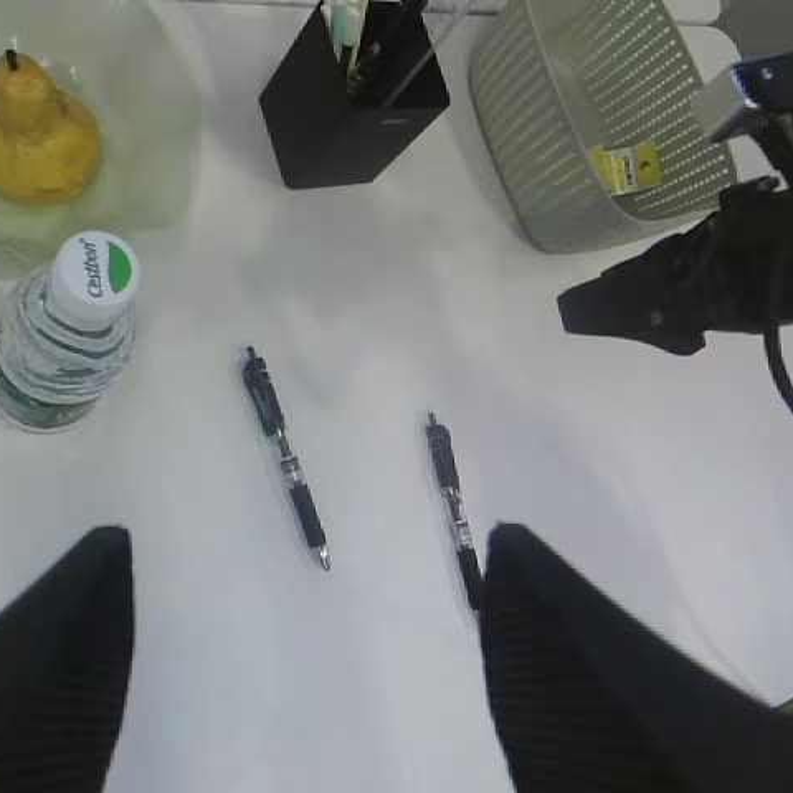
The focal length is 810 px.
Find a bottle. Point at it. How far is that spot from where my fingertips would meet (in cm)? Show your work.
Where the fingertips would meet: pixel (311, 582), depth ≈ 12.0 cm
Bottle: pixel (60, 342), depth ≈ 33.5 cm
Forward = object depth - fingertip depth = 33.5 - 12.0 = 21.5 cm
Right of the fingertips ≈ -9.9 cm
Down from the fingertips ≈ -4.2 cm
Total distance = √(forward² + right² + down²) = √(21.5² + (-9.9)² + (-4.2)²) = 24.0 cm
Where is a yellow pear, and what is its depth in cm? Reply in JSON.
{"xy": [32, 141], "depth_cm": 43.7}
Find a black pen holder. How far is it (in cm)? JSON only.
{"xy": [332, 141], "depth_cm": 51.3}
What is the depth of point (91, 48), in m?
0.51
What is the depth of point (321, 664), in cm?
48.6
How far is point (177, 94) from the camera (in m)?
0.49
